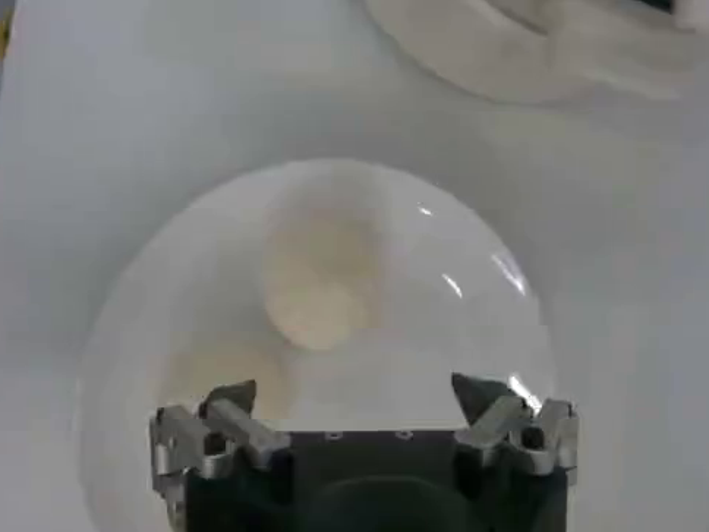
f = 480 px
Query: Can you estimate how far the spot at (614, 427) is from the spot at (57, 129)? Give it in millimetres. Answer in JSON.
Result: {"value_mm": 455}
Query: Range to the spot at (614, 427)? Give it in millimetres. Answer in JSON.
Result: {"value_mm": 390}
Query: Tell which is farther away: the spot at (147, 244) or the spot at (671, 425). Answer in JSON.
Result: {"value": "spot at (671, 425)"}
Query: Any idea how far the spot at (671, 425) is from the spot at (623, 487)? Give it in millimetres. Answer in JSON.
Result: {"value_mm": 68}
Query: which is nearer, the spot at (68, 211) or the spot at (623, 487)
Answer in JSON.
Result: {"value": "spot at (68, 211)"}
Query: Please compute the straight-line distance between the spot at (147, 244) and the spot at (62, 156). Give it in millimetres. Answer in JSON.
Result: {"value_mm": 78}
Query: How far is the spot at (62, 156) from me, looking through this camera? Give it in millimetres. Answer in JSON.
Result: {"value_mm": 276}
